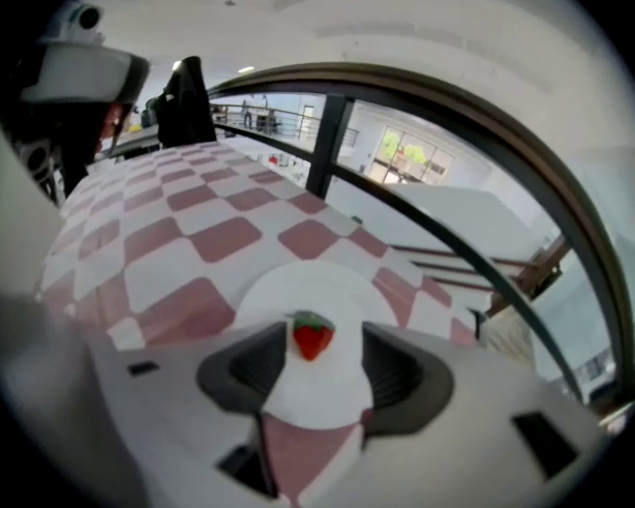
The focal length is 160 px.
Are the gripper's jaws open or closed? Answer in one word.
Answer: Open
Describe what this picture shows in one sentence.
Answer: A gripper's camera looks down at a strawberry on a white plate, set on a red and white checkered tablecloth beside a railing that overlooks a lower indoor area.
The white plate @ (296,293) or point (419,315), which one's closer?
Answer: The white plate @ (296,293).
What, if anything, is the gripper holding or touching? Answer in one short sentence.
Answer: The gripper does not appear to be holding anything, though a strawberry is between its jaws.
